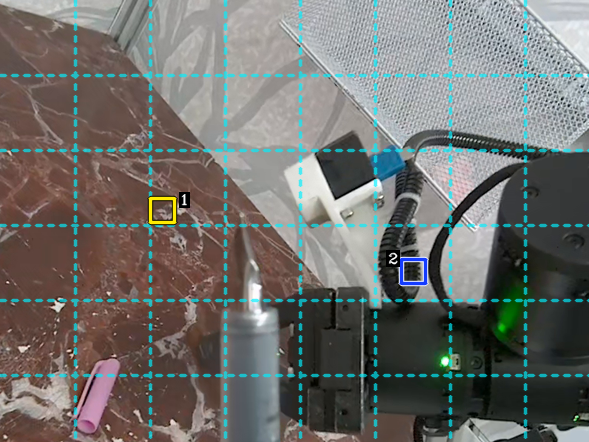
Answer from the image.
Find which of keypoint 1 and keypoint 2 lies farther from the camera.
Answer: Keypoint 1
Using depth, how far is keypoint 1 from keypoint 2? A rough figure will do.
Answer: 36 cm
